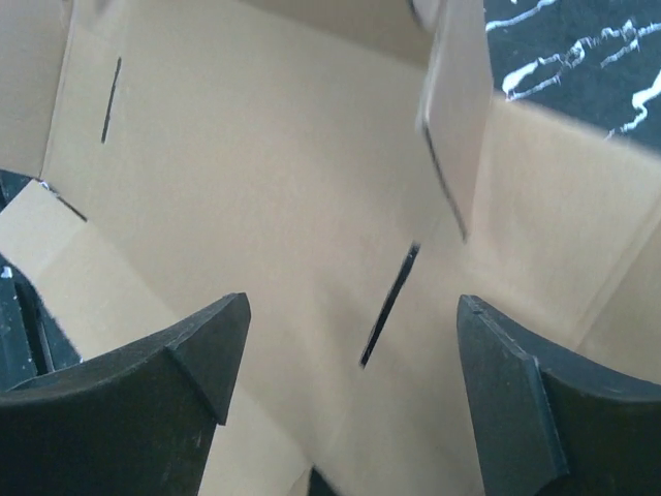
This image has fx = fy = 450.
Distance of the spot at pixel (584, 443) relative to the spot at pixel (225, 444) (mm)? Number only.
216
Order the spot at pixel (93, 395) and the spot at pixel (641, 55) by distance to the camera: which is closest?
spot at pixel (93, 395)
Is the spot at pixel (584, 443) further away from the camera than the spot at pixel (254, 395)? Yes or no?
No
